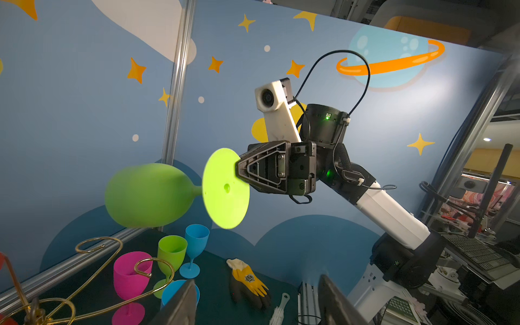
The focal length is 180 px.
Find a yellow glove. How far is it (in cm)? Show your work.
Position in the image: (244, 275)
Endpoints: (229, 259), (265, 295)
Apparent span = √((265 - 229)² + (295 - 259)²) = 51 px
True span ≈ 19.4 cm
Depth = focal length × true span / apparent span = 180 × 19.4 / 51 = 68.5 cm
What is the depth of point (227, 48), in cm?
66.7
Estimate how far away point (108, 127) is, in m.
0.52
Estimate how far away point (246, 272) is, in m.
0.73
